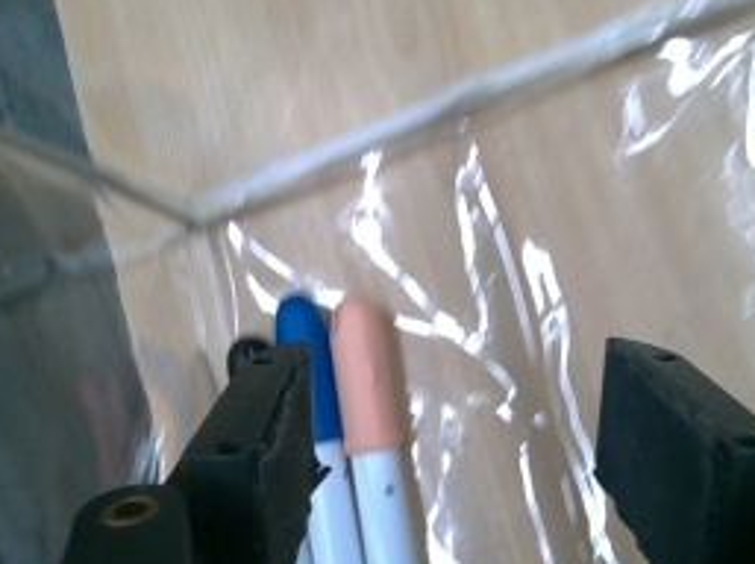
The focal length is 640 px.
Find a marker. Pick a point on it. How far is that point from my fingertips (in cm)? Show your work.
Where the fingertips would meet: pixel (454, 381), depth ≈ 11.2 cm
Marker: pixel (368, 386), depth ≈ 18.6 cm
Forward = object depth − fingertip depth = 18.6 − 11.2 = 7.4 cm
Right of the fingertips ≈ -1.9 cm
Down from the fingertips ≈ 0.6 cm
Straight-line distance = √(forward² + right² + down²) = √(7.4² + (-1.9)² + 0.6²) = 7.7 cm
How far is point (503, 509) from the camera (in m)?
0.19
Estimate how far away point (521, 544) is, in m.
0.18
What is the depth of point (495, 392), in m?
0.19
